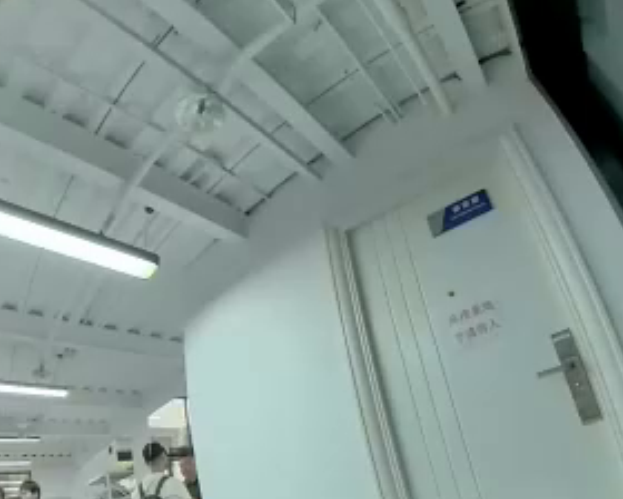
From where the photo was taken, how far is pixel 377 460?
118.6 cm

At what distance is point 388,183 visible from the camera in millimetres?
1652

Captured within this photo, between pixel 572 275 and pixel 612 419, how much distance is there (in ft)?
1.69

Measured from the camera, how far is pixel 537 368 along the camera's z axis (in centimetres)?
90.3

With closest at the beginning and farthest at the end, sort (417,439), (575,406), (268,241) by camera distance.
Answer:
(575,406) → (417,439) → (268,241)

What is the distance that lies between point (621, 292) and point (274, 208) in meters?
1.92

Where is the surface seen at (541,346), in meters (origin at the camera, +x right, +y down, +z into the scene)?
(0.761, 0.295, 0.921)

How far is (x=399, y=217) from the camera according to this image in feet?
5.15

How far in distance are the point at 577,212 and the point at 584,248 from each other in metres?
0.14

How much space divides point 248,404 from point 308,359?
1.804 feet

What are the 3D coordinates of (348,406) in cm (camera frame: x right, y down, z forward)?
(12.6, 66.8, 138.0)

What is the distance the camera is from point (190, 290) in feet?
9.12

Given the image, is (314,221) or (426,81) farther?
(314,221)

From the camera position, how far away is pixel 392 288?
146.3 cm

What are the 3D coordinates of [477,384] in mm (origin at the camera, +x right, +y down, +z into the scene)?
(577, 471, 1043)

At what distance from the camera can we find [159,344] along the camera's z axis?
3489mm

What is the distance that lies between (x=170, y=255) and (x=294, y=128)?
58.40 inches

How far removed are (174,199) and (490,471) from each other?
2.14m

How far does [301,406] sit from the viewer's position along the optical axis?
158.3 cm

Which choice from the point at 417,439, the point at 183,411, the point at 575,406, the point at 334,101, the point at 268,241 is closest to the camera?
the point at 575,406

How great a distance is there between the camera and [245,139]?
200.4 cm

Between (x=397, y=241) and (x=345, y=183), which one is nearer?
(x=397, y=241)

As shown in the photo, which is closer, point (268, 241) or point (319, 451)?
point (319, 451)
